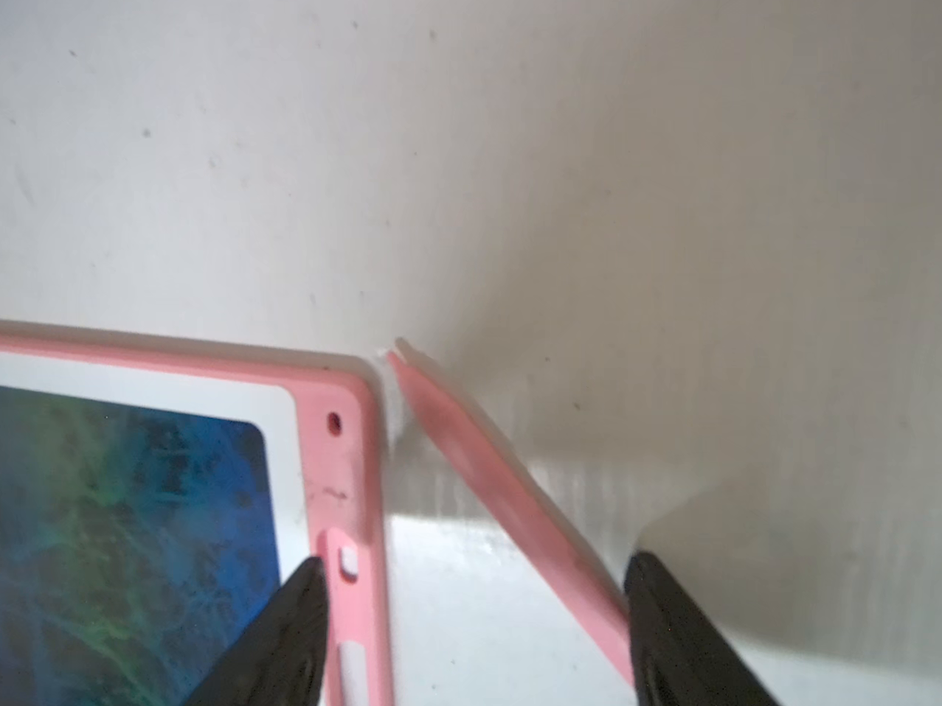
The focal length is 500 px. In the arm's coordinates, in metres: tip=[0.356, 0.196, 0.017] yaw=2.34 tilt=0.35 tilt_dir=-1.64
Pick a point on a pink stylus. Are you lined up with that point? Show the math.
Pink stylus: pixel (533, 522)
Going straight down, the gripper lands at: (481, 562)
Error right in the image ≈ 0.011 m
Error up in the image ≈ 0.011 m
Image right, in the arm's axes = (cos(yaw), sin(yaw)) = (cos(2.34), sin(2.34)) = (-0.696, 0.718)
Image up, in the arm's axes = (-sin(yaw), cos(yaw)) = (-0.718, -0.696)
Move = error right * image right + error up * image up = 0.011 * (-0.696, 0.718) + 0.011 * (-0.718, -0.696) = (-0.016, 0.000) m
New position = tip + move = (0.356, 0.196) + (-0.016, 0.000) = (0.340, 0.196) m
Length of the move = sqrt((-0.016)^2 + 0.000^2) = 0.016 m
Lined up (within 0.02 m)? 0.016 < 0.02, so yes
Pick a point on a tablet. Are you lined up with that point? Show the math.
Tablet: pixel (37, 515)
Going straight down, the gripper lands at: (481, 562)
Error right in the image ≈ -0.124 m
Error up in the image ≈ -0.010 m (as if seen from straight overhead; perspective puts the point's pixel above the landing spot)
Image right, in the arm's axes = (cos(yaw), sin(yaw)) = (cos(2.34), sin(2.34)) = (-0.696, 0.718)
Image up, in the arm's axes = (-sin(yaw), cos(yaw)) = (-0.718, -0.696)
Move = error right * image right + error up * image up = -0.124 * (-0.696, 0.718) + (-0.010) * (-0.718, -0.696) = (0.093, -0.082) m
New position = tip + move = (0.356, 0.196) + (0.093, -0.082) = (0.449, 0.114) m
Length of the move = sqrt(0.093^2 + (-0.082)^2) = 0.124 m
Lined up (within 0.02 m)? 0.124 >= 0.02, so no
